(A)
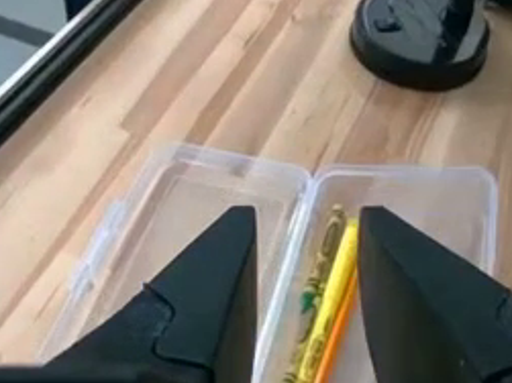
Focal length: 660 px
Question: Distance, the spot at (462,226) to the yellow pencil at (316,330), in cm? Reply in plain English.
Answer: Estimated: 14.4 cm.

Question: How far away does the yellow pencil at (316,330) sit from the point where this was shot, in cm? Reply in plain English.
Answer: It's 42.2 cm away.

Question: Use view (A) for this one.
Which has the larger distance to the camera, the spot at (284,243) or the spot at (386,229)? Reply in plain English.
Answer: The spot at (284,243) is further away.

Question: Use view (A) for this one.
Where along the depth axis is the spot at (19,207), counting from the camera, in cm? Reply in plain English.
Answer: Depth: 47.9 cm.

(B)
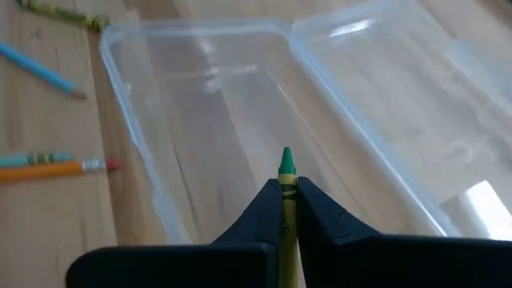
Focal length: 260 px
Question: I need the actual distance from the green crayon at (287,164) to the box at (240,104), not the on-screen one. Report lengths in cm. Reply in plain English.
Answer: Straight line: 10.1 cm.

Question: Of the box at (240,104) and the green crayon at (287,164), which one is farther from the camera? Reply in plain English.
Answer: The box, it's more distant.

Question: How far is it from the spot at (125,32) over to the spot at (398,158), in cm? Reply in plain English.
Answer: It comes to 24.1 cm.

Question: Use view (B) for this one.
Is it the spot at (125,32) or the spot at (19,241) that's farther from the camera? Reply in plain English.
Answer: My answer is the spot at (125,32).

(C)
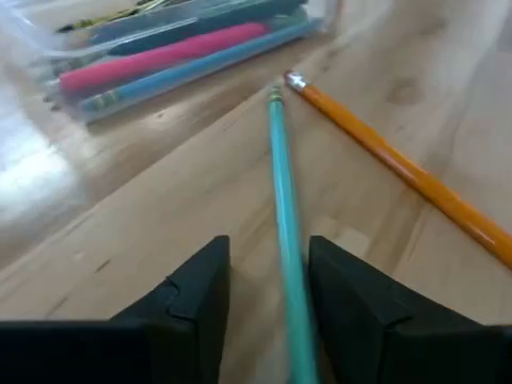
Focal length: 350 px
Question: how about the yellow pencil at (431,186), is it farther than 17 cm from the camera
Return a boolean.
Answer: false

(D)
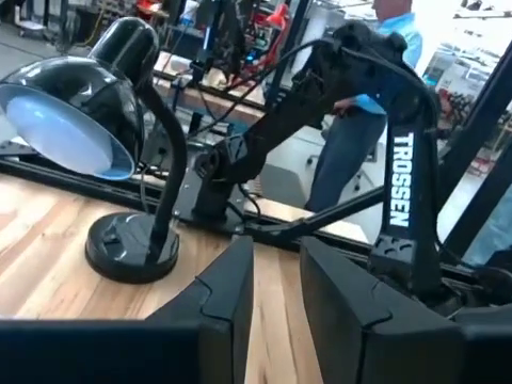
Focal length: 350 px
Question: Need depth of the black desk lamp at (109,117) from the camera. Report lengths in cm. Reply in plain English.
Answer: 28.7 cm, roughly.

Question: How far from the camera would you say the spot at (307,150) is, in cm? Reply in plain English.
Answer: About 419.5 cm from the camera.

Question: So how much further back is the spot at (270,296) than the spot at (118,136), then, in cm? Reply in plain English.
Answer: Something like 21.6 cm.

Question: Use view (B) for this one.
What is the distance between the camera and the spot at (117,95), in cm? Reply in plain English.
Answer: Its depth is about 19.4 cm.

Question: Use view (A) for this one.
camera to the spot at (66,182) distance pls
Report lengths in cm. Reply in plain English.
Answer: Estimated at 49.4 cm.

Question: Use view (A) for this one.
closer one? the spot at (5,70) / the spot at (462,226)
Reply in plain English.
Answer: The spot at (462,226) sits closer.

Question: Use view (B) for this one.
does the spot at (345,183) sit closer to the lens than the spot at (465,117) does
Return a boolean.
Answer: true

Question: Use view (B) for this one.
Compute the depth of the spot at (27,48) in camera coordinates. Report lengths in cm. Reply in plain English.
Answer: Looks like 20.7 cm.

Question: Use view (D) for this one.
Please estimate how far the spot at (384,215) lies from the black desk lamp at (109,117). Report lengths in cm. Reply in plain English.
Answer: The distance is about 28.8 cm.

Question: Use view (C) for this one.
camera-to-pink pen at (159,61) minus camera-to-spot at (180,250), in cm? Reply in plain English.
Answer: 7.7 cm behind.

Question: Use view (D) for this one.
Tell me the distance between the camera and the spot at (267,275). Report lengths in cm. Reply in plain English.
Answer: Roughly 55.1 cm from the viewpoint.

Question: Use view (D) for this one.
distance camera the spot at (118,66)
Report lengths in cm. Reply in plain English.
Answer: 32.4 cm.

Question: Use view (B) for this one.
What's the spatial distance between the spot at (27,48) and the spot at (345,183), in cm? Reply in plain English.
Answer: Looks like 26.5 cm.

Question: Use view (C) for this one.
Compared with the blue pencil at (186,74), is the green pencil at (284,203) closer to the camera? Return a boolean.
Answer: true

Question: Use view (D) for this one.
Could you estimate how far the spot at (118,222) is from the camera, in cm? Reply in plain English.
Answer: Maybe 49.5 cm.

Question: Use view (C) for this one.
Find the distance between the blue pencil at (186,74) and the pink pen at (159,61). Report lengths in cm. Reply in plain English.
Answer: 1.8 cm

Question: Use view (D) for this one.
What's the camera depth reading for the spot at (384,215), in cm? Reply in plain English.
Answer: I'd say 37.1 cm.

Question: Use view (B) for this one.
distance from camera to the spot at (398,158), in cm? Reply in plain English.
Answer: Roughly 18.5 cm from the viewpoint.

